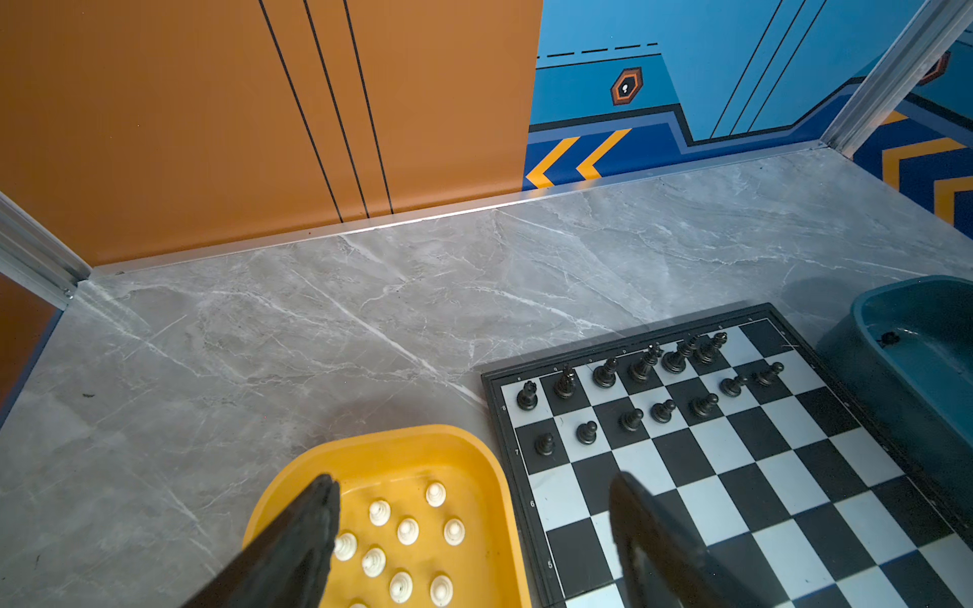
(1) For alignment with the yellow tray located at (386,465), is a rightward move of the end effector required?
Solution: no
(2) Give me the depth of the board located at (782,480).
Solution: 262 mm
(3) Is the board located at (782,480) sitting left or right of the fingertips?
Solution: right
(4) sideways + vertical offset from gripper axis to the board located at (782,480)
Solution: 239 mm right, then 146 mm down
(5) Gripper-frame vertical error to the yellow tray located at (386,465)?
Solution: 140 mm down
